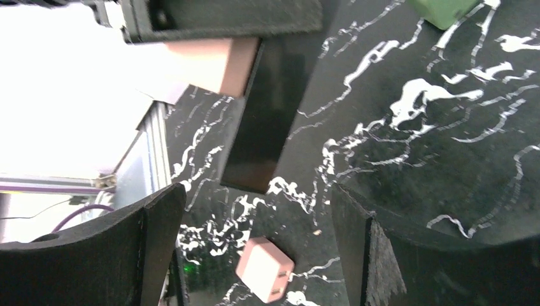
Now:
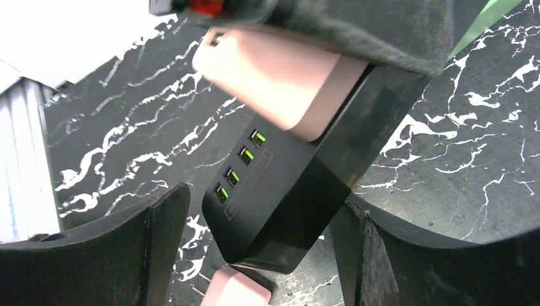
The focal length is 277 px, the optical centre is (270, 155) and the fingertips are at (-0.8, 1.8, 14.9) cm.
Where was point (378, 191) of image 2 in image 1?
[388, 168]
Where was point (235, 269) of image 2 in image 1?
[268, 240]
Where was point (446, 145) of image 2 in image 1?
[468, 108]
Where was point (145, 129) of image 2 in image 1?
[215, 127]
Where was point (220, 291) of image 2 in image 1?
[249, 256]
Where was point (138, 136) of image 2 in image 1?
[211, 134]
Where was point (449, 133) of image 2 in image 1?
[472, 93]
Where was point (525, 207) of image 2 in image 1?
out of view
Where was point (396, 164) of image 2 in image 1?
[407, 137]
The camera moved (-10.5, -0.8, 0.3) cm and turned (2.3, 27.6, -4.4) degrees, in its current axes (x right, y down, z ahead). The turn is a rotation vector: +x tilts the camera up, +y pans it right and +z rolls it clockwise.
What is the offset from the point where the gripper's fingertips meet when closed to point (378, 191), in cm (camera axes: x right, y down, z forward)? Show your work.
Match in image 1: (388, 168)
Lens distortion: small
Without the rotation = (388, 168) rotated by (-2.3, -27.6, 4.4) degrees = (247, 181)
Shift in x = 247 - 378 = -131 px
Pixels from centre = 247 - 270 = -23 px
Depth = (focal length × move right - pixels from centre × move ahead) / shift = (277 × (-10.5) - (-23) × 0.3) / (-131) = (-2908.5 - (-6.9)) / (-131) = -2901.6 / (-131) = 22.1 cm
Right of the camera = (x - centre x) × depth / focal length = (378 - 270) × 22.1 / 277 = 8.6 cm
Down from the camera = (y - centre y) × depth / focal length = (191 - 155) × 22.1 / 277 = 2.9 cm
From the fingertips = (right, down, depth) - fingertips = (8.6, 2.9, 22.1) - (-0.8, 1.8, 14.9) = (9.4, 1.1, 7.2) cm
Is that point where the fingertips would close? no
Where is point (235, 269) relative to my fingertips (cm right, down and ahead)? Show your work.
Match in image 1: (268, 240)
Lens distortion: small
Without the rotation = (268, 240) rotated by (-2.3, -27.6, 4.4) degrees = (113, 259)
Shift in x = 113 - 235 = -122 px
Pixels from centre = 113 - 270 = -157 px
Depth = (focal length × move right - pixels from centre × move ahead) / shift = (277 × (-10.5) - (-157) × 0.3) / (-122) = (-2908.5 - (-47.1)) / (-122) = -2861.4 / (-122) = 23.5 cm
Right of the camera = (x - centre x) × depth / focal length = (235 - 270) × 23.5 / 277 = -3.0 cm
Down from the camera = (y - centre y) × depth / focal length = (269 - 155) × 23.5 / 277 = 9.7 cm
From the fingertips = (right, down, depth) - fingertips = (-3.0, 9.7, 23.5) - (-0.8, 1.8, 14.9) = (-2.2, 7.9, 8.6) cm
Is that point where the fingertips would close? no
